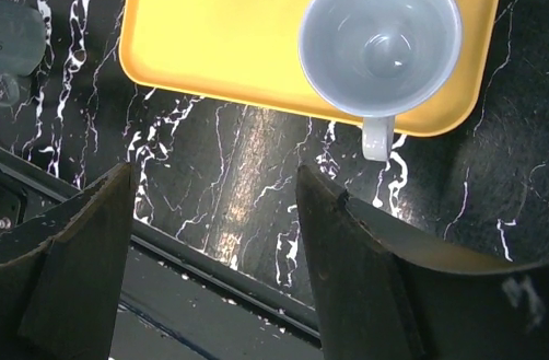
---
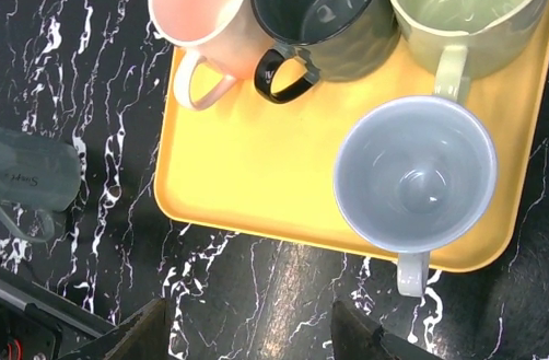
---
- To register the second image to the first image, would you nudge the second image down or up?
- Up
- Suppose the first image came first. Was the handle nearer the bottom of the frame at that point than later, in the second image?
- No
